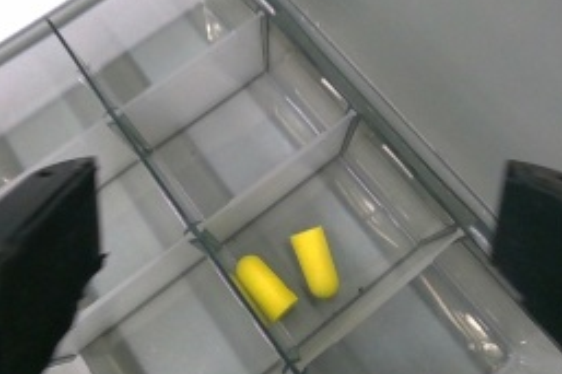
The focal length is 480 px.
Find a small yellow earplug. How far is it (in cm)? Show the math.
Position in the image: (309, 241)
Edges: (306, 232), (329, 296)
Size in pixels = √((329 − 306)² + (296 − 232)²) = 68 px
Physical size ≈ 2.4 cm
Distance from the camera = focal length × physical size ÷ size in pixels = 480 × 2.4 ÷ 68 = 16.9 cm
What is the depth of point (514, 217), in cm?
8.6
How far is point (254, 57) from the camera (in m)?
0.188
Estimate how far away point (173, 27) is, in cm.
21.5
